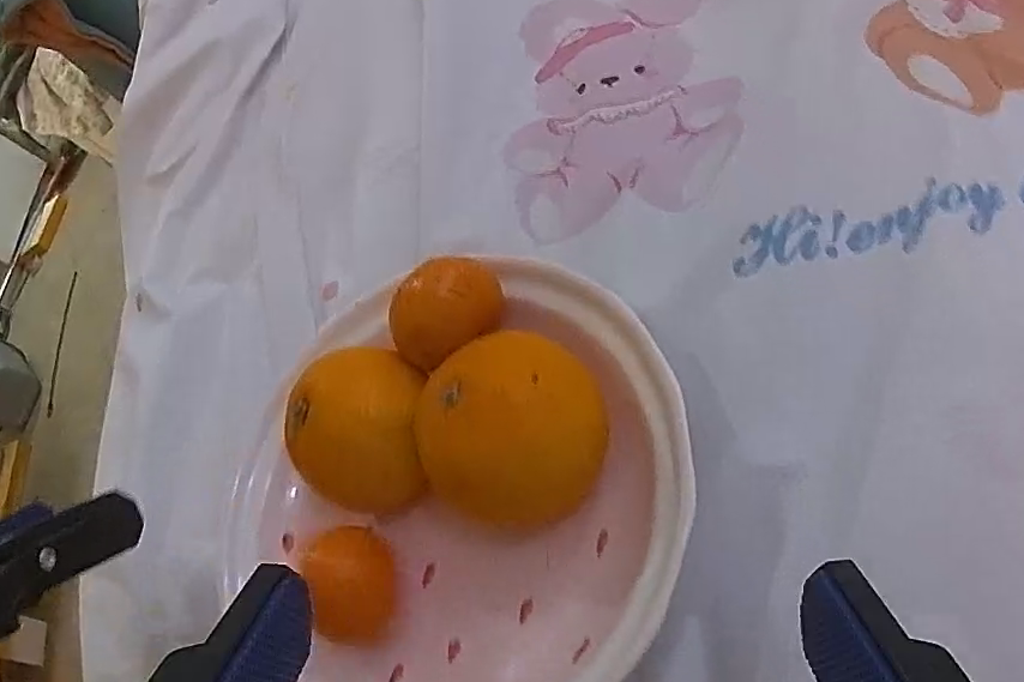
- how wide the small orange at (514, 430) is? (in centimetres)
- Probably around 6.1 centimetres.
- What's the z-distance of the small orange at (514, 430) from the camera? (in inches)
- It's roughly 8.7 inches from the lens.
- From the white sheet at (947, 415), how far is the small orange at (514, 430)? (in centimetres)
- Looks like 13.0 centimetres.
